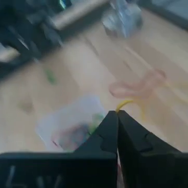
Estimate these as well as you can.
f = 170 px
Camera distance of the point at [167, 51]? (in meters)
0.449 meters
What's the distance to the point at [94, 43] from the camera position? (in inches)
22.4 inches
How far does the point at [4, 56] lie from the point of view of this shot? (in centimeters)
64.8 centimeters
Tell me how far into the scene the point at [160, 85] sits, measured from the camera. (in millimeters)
396 millimeters
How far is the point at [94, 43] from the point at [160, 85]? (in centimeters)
27.6 centimeters
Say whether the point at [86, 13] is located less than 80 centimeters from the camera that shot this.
Yes
